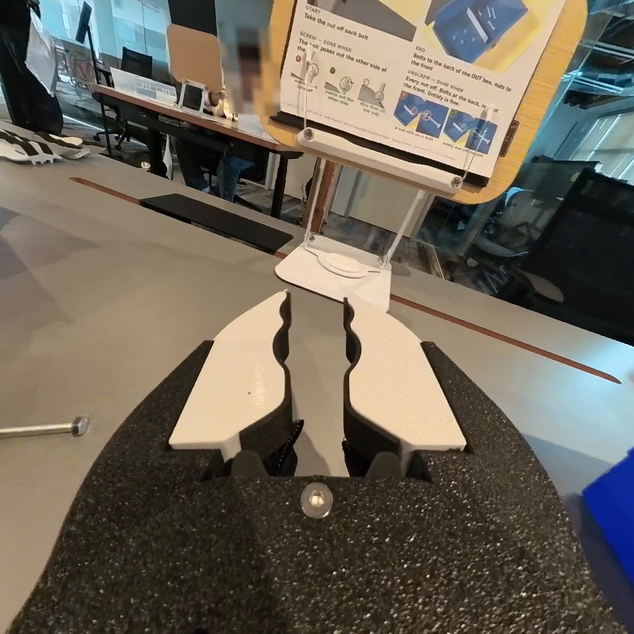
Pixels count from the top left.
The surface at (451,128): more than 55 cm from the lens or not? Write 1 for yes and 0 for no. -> 0
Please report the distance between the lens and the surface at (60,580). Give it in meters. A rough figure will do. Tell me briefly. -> The surface at (60,580) sits 0.04 m from the camera.
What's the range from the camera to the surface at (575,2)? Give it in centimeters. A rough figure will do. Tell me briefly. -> The range from the camera to the surface at (575,2) is 29 cm.
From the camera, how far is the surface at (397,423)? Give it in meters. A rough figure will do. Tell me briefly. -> From the lens, the surface at (397,423) is about 0.07 m away.
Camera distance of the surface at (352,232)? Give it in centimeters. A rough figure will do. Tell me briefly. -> The distance between the lens and the surface at (352,232) is 318 cm.
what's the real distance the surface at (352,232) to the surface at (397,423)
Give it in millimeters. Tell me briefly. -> The surface at (397,423) lies at a distance from the surface at (352,232) of about 3304 mm.
